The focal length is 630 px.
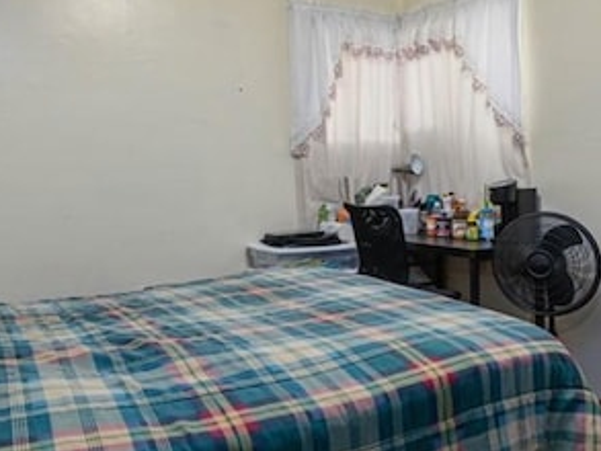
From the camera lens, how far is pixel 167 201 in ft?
10.9

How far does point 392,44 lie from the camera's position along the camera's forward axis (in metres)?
3.94

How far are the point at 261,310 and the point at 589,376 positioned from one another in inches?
72.3

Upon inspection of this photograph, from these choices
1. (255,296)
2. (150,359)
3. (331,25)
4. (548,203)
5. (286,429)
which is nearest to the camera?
(286,429)

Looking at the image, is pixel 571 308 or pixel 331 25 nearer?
pixel 571 308

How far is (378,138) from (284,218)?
0.80 metres

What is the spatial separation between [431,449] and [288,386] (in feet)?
1.11

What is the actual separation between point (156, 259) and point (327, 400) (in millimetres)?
2216

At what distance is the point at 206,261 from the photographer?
3.43 meters

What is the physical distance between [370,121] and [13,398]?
2.95 meters

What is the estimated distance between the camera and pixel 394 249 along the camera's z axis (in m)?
3.06

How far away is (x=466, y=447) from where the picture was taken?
135 centimetres

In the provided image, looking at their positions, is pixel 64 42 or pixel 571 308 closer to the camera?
pixel 571 308

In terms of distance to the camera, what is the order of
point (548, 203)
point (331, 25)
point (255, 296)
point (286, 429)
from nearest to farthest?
point (286, 429), point (255, 296), point (548, 203), point (331, 25)

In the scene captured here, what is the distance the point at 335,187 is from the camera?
3.77 meters

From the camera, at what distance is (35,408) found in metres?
1.20

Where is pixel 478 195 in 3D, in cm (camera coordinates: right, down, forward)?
(100, -16, 342)

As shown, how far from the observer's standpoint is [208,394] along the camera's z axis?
127 centimetres

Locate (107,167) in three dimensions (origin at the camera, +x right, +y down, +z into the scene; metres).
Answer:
(-0.95, -0.29, 3.19)

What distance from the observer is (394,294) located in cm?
205

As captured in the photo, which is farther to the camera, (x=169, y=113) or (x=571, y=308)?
(x=169, y=113)

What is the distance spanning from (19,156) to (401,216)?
6.14 ft

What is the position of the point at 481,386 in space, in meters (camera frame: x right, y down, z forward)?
(0.41, 0.36, 1.38)
